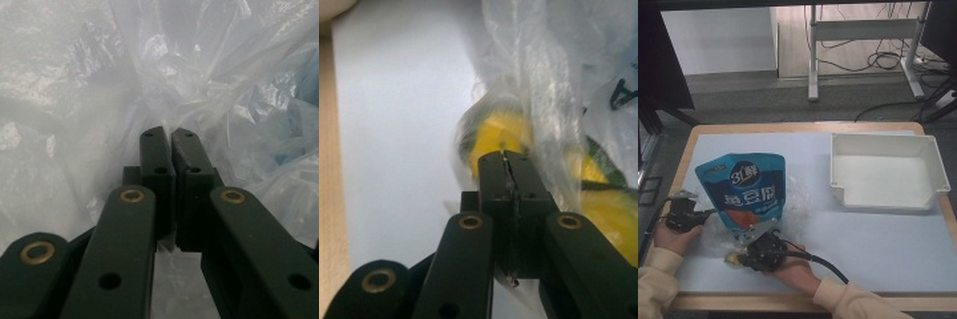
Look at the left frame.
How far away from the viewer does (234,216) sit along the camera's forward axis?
0.068m

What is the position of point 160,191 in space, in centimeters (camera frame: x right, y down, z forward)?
(0.0, 0.9, 8.3)

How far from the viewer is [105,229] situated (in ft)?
0.205

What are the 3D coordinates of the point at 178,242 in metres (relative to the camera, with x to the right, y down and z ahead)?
(0.006, 0.025, 0.086)

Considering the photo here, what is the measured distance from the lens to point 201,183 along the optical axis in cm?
8.1

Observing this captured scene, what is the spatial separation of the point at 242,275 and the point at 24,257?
44 millimetres

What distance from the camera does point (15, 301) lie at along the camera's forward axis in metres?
0.046

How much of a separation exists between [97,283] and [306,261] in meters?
0.039

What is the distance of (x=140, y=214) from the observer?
68 mm

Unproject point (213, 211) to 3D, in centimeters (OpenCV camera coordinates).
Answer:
(1.3, 1.3, 7.3)

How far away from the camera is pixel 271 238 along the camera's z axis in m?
0.062

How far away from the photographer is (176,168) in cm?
9.4

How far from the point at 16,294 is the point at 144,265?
2.3cm

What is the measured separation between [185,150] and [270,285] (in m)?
0.051

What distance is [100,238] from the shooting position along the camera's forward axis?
60mm

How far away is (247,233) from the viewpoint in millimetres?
63
